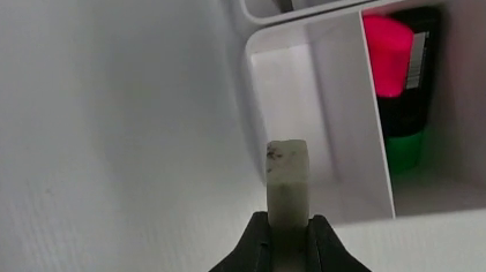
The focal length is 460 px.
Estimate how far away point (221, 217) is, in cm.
28.0
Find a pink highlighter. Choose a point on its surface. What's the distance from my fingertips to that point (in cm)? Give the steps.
Where the fingertips would meet: at (289, 226), depth ≈ 14.9 cm
Pink highlighter: at (390, 38), depth ≈ 19.6 cm
Ahead = object depth − fingertip depth = 19.6 − 14.9 = 4.7 cm
Right of the fingertips ≈ 4.3 cm
Down from the fingertips ≈ -7.4 cm
Total distance = √(ahead² + right² + down²) = √(4.7² + 4.3² + (-7.4)²) = 9.8 cm
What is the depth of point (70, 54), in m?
0.25
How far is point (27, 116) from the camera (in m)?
0.25
